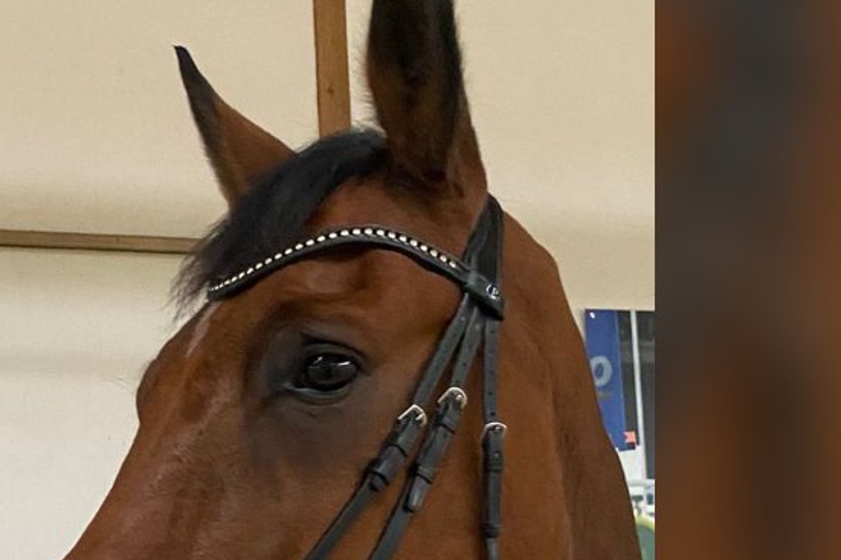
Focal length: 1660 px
how far away is the browband with crystals seen at 368,238 from the camera in this shot
Answer in a sentence. By my estimate, the browband with crystals seen at 368,238 is 119 cm from the camera.
